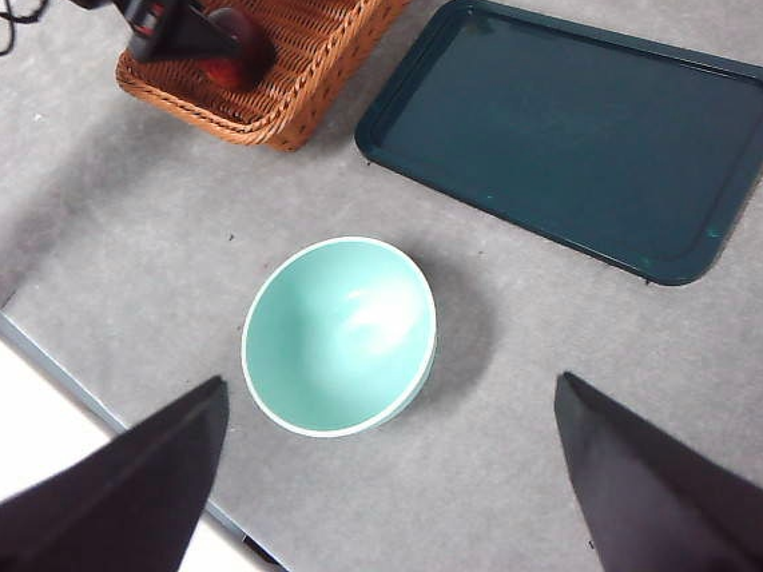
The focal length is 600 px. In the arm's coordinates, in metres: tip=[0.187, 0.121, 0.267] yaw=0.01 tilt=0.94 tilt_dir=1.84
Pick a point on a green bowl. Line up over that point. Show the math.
Green bowl: at (338, 336)
Where the gripper would land: (541, 522)
Gap right in the image: about -0.118 m
Gap up in the image: about 0.116 m
Image right, in the arm's axes = (cos(yaw), sin(yaw)) = (cos(0.01), sin(0.01)) = (1.000, 0.010)
Image up, in the arm's axes = (-sin(yaw), cos(yaw)) = (-0.010, 1.000)
Move = gap right * image right + gap up * image up = -0.118 * (1.000, 0.010) + 0.116 * (-0.010, 1.000) = (-0.119, 0.115) m
New position = tip + move = (0.187, 0.121) + (-0.119, 0.115) = (0.068, 0.236) m
Length of the move = sqrt((-0.119)^2 + 0.115^2) = 0.165 m
Lined up to begin with (within 0.02 m)? 0.165 >= 0.02, so no
